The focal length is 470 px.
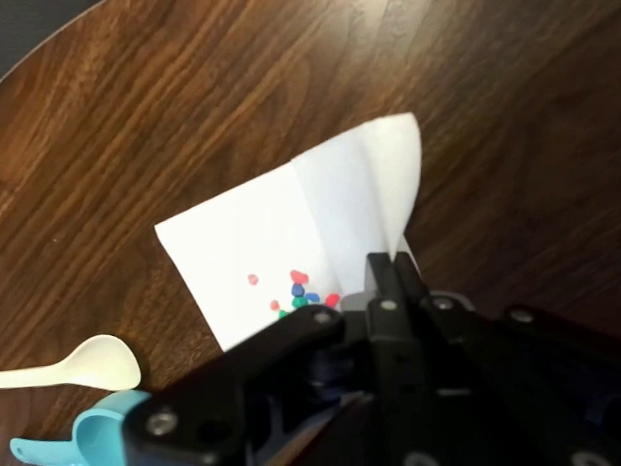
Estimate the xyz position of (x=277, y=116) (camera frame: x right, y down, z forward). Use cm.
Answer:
(-1.6, -5.4, 22.2)

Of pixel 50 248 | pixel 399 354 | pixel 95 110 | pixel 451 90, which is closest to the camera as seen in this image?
pixel 399 354

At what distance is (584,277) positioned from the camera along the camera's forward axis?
0.728 ft

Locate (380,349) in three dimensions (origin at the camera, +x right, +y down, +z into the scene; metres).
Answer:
(0.015, 0.025, 0.101)

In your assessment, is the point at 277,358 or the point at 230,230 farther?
the point at 230,230

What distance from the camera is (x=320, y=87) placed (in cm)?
21.4

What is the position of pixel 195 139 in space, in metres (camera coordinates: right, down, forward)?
(-0.056, -0.046, 0.232)

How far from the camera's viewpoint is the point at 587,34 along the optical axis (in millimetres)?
191

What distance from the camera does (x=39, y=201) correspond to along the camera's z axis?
0.847 feet

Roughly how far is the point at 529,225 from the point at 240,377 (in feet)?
0.556

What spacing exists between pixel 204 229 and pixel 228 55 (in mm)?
86

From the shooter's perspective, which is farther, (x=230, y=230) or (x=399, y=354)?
(x=230, y=230)

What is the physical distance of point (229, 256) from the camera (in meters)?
0.249

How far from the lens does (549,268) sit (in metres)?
0.223

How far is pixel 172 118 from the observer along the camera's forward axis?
0.230 meters

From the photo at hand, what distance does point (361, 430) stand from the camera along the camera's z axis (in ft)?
0.281

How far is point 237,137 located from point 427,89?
0.090 m

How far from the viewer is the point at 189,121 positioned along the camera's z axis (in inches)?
9.03

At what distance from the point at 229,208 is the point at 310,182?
0.045 metres

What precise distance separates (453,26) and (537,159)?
6.7 centimetres

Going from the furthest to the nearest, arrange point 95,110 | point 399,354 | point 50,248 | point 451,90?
point 50,248, point 95,110, point 451,90, point 399,354

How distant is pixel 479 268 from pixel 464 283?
0.39 inches

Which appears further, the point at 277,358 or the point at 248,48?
the point at 248,48
